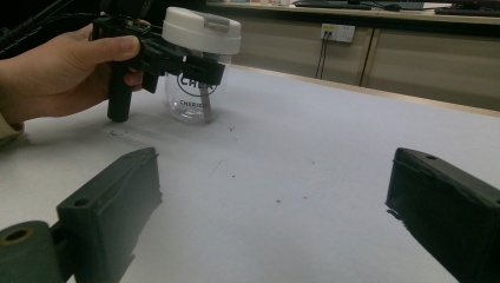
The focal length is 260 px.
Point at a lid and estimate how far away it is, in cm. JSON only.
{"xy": [205, 32], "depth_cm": 24.2}
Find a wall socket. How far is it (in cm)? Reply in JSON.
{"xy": [342, 32], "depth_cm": 135.0}
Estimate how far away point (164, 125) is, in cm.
30.3
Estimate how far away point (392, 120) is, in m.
0.331
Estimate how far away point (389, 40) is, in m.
1.287
